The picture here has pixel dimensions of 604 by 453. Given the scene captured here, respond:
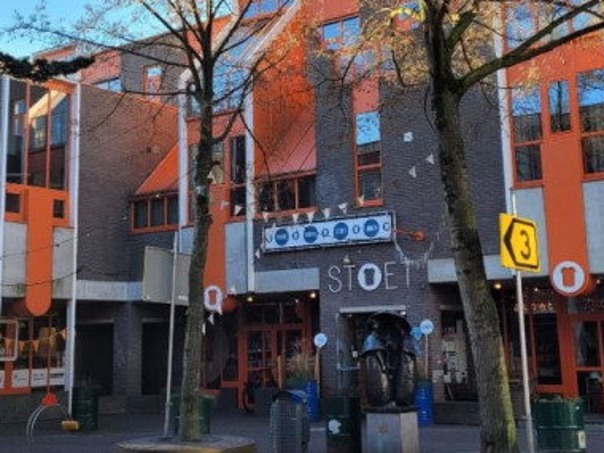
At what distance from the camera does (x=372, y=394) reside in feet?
47.7

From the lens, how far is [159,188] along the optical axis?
2714cm

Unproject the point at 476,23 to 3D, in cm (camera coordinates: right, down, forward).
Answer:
(281, -330, 1471)

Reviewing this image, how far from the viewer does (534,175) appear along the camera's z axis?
20702 mm

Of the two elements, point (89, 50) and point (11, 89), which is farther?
point (11, 89)

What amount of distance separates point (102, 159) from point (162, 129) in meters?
2.73

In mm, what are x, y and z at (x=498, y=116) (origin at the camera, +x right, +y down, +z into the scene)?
(4060, -2285, 18979)

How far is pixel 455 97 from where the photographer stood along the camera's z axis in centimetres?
1154

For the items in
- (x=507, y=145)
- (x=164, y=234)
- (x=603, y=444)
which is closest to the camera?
(x=603, y=444)

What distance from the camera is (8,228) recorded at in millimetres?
23500

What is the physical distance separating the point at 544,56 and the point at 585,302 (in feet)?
20.1

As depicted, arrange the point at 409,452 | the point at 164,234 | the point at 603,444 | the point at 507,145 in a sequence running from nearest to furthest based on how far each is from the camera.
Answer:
the point at 409,452 → the point at 603,444 → the point at 507,145 → the point at 164,234

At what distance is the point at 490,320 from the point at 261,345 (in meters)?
16.4

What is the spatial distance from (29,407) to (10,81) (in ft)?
28.2

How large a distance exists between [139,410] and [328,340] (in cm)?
666

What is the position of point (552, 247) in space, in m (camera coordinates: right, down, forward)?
(5.45, 0.43, 20.20)

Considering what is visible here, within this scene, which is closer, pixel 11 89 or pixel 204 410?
pixel 204 410

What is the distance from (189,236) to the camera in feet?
85.1

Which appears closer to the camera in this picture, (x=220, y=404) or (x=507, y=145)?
(x=507, y=145)

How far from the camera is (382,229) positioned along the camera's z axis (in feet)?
74.3

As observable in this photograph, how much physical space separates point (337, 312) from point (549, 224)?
5.90m

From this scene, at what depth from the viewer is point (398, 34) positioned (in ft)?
45.3

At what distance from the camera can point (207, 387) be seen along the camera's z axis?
28003mm
